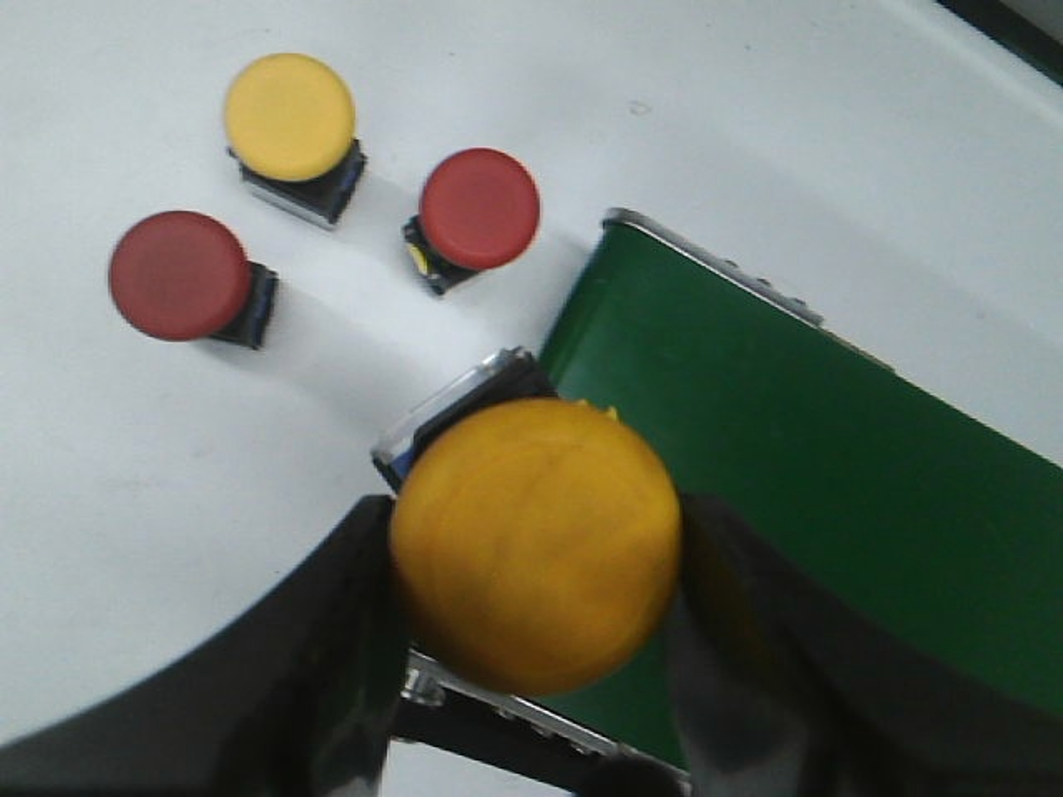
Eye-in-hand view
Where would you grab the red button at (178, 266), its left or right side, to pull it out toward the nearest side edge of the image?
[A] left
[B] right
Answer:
[A] left
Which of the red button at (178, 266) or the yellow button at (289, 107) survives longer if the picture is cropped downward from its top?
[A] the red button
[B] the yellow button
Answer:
[A] the red button
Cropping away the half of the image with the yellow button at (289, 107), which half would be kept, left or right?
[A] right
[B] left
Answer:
[A] right
